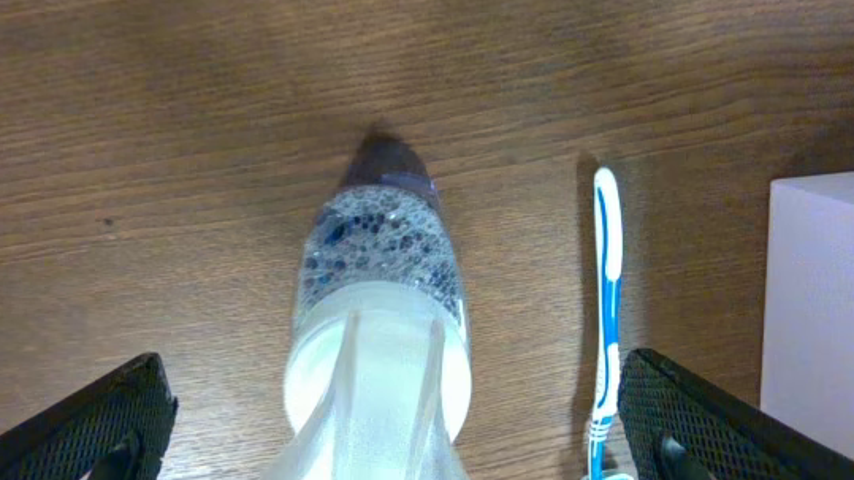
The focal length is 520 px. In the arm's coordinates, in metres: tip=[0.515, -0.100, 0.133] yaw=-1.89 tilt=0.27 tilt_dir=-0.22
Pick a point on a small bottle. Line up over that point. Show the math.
Small bottle: pixel (376, 384)
Where the gripper would land: (395, 373)
Error right in the image ≈ -0.004 m
Error up in the image ≈ -0.001 m
Image right, in the arm's axes = (cos(yaw), sin(yaw)) = (cos(-1.89), sin(-1.89)) = (-0.314, -0.949)
Image up, in the arm's axes = (-sin(yaw), cos(yaw)) = (0.949, -0.314)
Move = error right × image right + error up × image up = -0.004 × (-0.314, -0.949) + (-0.001) × (0.949, -0.314) = (0.000, 0.004) m
Target = tip + move = (0.515, -0.100) + (0.000, 0.004) = (0.515, -0.096) m
Length of the move = √(0.000² + 0.004²) = 0.004 m
Lined up before moving (within 0.02 m)? 0.004 < 0.02, so yes
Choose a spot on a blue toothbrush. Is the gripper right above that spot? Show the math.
Blue toothbrush: pixel (606, 186)
Where the gripper would land: (395, 373)
Error right in the image ≈ 0.084 m
Error up in the image ≈ 0.016 m
Image right, in the arm's axes = (cos(yaw), sin(yaw)) = (cos(-1.89), sin(-1.89)) = (-0.314, -0.949)
Image up, in the arm's axes = (-sin(yaw), cos(yaw)) = (0.949, -0.314)
Move = error right × image right + error up × image up = 0.084 × (-0.314, -0.949) + 0.016 × (0.949, -0.314) = (-0.011, -0.085) m
Target = tip + move = (0.515, -0.100) + (-0.011, -0.085) = (0.504, -0.185) m
Length of the move = √((-0.011)² + (-0.085)²) = 0.086 m
Lined up (within 0.02 m)? 0.086 ≥ 0.02, so no
